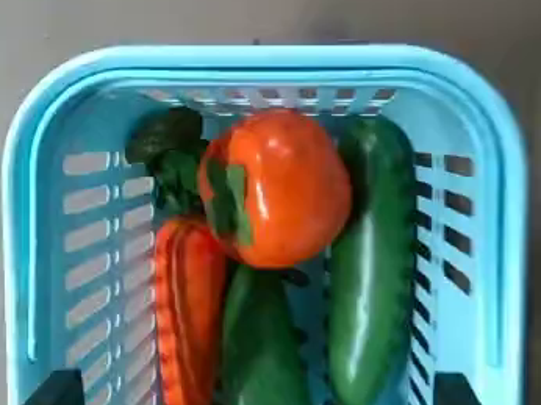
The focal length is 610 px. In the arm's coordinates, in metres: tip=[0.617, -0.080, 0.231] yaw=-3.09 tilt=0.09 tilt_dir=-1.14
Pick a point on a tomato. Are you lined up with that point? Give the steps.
Tomato: at (274, 186)
Going straight down, the gripper lands at: (291, 263)
Gap right in the image ≈ -0.007 m
Gap up in the image ≈ 0.040 m
Image right, in the arm's axes = (cos(yaw), sin(yaw)) = (cos(-3.09), sin(-3.09)) = (-0.999, -0.052)
Image up, in the arm's axes = (-sin(yaw), cos(yaw)) = (0.052, -0.999)
Move = gap right * image right + gap up * image up = -0.007 * (-0.999, -0.052) + 0.040 * (0.052, -0.999) = (0.009, -0.040) m
Target = tip + move = (0.617, -0.080) + (0.009, -0.040) = (0.626, -0.120) m
Distance to move = sqrt(0.009^2 + (-0.040)^2) = 0.041 m
Lined up (within 0.02 m)? 0.041 >= 0.02, so no
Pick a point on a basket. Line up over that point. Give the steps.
Basket: at (36, 219)
Going straight down, the gripper lands at: (291, 263)
Gap right in the image ≈ -0.096 m
Gap up in the image ≈ 0.032 m
Image right, in the arm's axes = (cos(yaw), sin(yaw)) = (cos(-3.09), sin(-3.09)) = (-0.999, -0.052)
Image up, in the arm's axes = (-sin(yaw), cos(yaw)) = (0.052, -0.999)
Move = gap right * image right + gap up * image up = -0.096 * (-0.999, -0.052) + 0.032 * (0.052, -0.999) = (0.098, -0.027) m
Target = tip + move = (0.617, -0.080) + (0.098, -0.027) = (0.715, -0.107) m
Distance to move = sqrt(0.098^2 + (-0.027)^2) = 0.102 m
Already lined up (within 0.02 m)? 0.102 >= 0.02, so no
